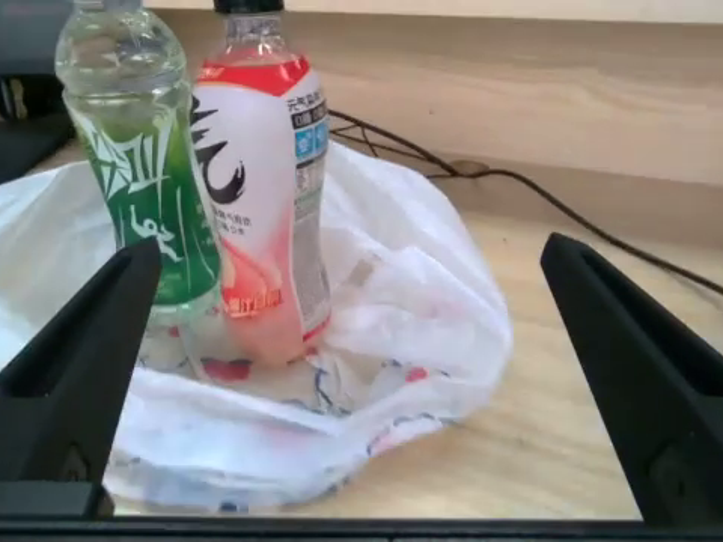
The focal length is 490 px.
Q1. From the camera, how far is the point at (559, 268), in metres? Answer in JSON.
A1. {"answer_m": 0.121}

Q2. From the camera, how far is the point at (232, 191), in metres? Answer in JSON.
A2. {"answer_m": 0.214}

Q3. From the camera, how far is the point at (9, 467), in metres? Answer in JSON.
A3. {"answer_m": 0.059}

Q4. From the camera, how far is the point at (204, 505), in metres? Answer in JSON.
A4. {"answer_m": 0.218}

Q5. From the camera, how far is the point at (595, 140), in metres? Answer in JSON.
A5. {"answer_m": 0.514}

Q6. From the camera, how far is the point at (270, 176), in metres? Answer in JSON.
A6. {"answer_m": 0.209}

